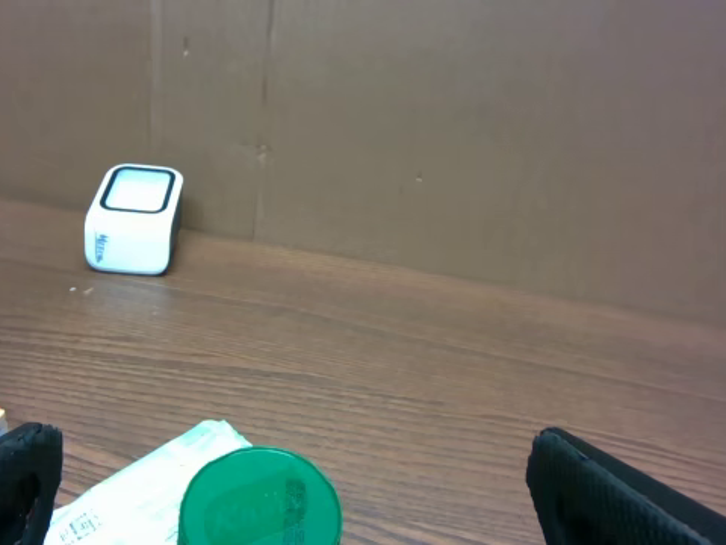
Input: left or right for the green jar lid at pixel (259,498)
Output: Left.
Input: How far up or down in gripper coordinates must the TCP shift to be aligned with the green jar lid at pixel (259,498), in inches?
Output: Down: 3.8 inches.
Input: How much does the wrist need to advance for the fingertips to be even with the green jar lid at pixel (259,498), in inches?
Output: Approximately 2.8 inches.
